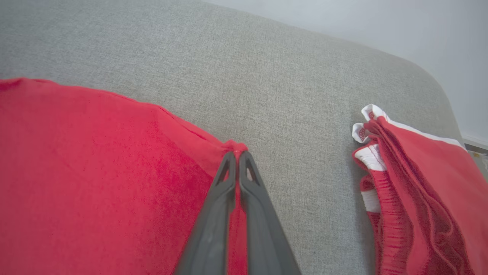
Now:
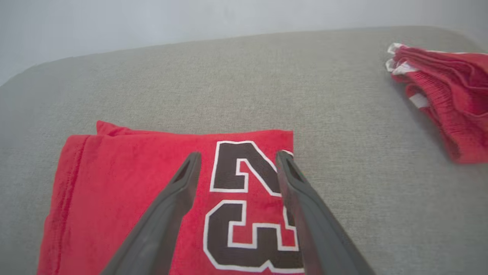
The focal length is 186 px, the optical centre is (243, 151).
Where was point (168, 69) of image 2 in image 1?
[37, 37]
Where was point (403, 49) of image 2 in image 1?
[379, 122]
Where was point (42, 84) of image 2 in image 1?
out of view
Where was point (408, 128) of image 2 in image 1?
[343, 241]
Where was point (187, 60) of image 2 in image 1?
[75, 25]
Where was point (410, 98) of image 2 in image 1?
[362, 193]
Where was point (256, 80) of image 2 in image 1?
[170, 105]
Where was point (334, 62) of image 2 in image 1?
[292, 101]
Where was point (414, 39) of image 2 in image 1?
[397, 85]
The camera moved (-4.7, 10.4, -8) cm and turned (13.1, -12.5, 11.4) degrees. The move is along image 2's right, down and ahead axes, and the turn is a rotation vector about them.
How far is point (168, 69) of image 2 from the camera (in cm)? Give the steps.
Match in image 1: (37, 37)
Lens distortion: too large to triangulate
Estimated depth ≈ 29.9 cm
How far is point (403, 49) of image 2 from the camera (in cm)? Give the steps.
Match in image 1: (379, 122)
Lens distortion: too large to triangulate
Estimated depth ≈ 21.4 cm
